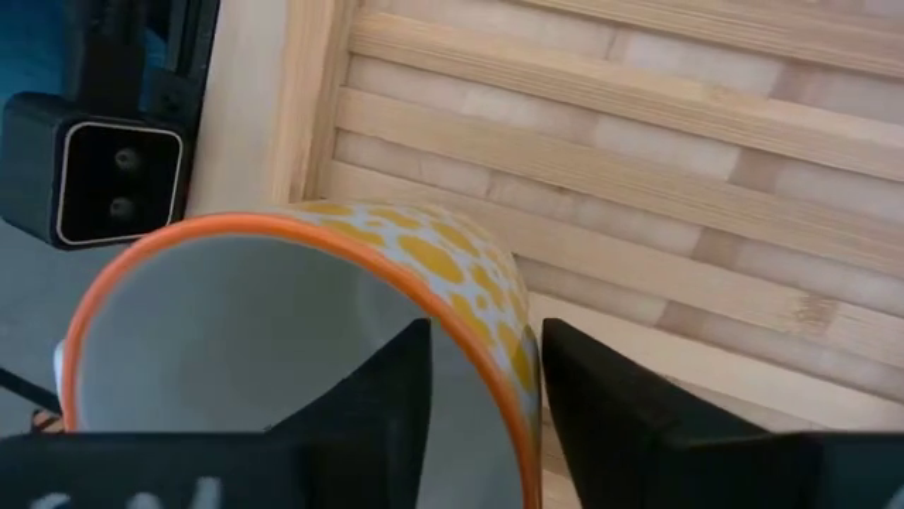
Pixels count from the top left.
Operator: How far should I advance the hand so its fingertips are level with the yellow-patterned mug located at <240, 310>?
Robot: About 1.1 centimetres, forward only.
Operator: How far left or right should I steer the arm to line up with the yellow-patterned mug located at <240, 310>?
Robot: 6.5 centimetres to the left, more or less.
